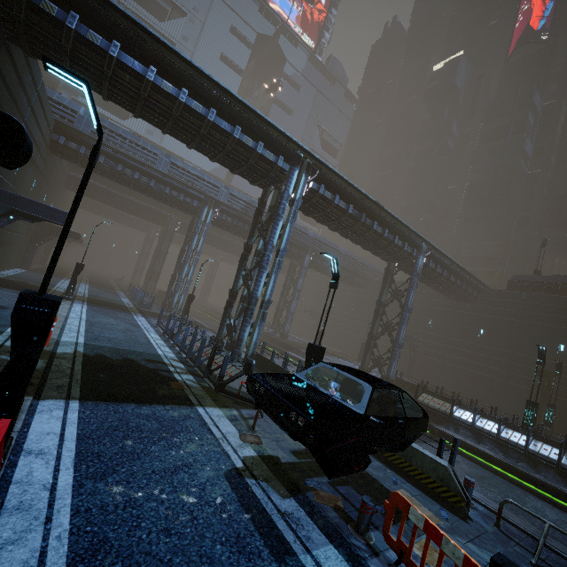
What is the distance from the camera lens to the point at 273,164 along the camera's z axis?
15344mm

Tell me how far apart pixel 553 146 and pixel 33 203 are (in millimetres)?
62984

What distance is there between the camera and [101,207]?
48.4 meters

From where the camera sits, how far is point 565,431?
2325 cm

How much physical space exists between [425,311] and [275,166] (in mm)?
28547

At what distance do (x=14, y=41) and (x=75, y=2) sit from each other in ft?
10.8

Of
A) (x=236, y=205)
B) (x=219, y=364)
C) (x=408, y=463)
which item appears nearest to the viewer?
(x=408, y=463)

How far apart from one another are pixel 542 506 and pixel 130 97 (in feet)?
77.9

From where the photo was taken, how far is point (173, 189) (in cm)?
2659

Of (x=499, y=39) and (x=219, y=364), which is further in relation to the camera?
(x=499, y=39)

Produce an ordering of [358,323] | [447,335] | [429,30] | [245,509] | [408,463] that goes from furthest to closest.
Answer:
[429,30]
[358,323]
[447,335]
[408,463]
[245,509]

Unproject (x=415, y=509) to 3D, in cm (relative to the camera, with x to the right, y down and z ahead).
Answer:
(203, 348, 436)

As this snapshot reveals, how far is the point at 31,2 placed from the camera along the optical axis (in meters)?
9.48

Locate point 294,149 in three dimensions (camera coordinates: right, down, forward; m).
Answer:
(0.60, -7.32, 15.46)

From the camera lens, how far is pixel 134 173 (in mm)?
24531

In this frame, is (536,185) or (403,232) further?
(536,185)

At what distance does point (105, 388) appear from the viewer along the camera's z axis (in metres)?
7.51

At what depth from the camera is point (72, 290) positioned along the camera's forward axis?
717 inches

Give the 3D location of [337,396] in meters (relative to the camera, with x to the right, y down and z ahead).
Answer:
(1.13, 2.39, 6.00)

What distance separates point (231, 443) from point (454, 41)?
85240mm

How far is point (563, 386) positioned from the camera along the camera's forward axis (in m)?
24.1

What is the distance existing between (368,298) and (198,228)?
26.8 m

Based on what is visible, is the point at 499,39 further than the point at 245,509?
Yes
